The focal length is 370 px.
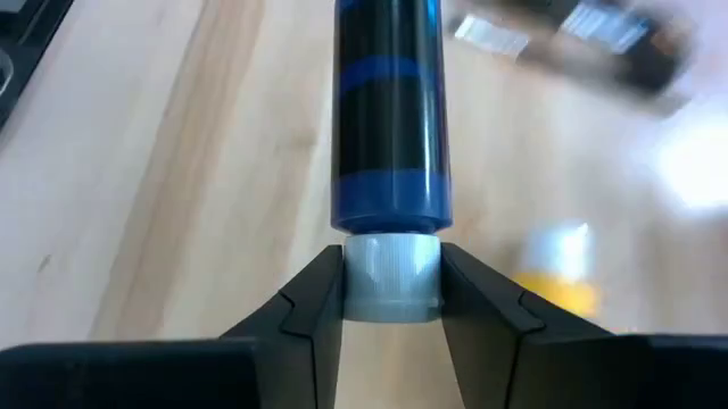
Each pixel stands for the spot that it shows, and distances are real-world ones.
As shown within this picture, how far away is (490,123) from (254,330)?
0.184 m

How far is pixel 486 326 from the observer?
0.072 metres

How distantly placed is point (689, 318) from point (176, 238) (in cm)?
25.1

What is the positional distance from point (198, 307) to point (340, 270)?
0.095m

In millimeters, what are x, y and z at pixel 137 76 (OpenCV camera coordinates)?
(-113, -64, 187)

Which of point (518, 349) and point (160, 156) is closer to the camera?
point (518, 349)

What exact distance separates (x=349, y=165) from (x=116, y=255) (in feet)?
0.408

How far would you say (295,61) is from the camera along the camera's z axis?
203mm

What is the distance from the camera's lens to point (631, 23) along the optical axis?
0.775 ft

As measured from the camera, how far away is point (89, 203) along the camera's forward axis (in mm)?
163

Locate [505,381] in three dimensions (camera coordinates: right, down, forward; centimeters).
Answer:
(2.6, 3.2, 6.6)

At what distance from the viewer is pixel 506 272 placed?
180 millimetres

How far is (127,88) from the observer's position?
184 millimetres

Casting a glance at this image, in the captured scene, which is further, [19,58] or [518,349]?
[19,58]

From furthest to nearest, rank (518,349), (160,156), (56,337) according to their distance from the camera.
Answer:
(160,156) > (56,337) > (518,349)

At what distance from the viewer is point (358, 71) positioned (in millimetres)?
98

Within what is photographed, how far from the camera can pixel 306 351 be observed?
61 millimetres

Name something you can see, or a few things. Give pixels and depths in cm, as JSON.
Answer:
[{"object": "dark tube", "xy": [387, 114], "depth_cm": 9.3}]
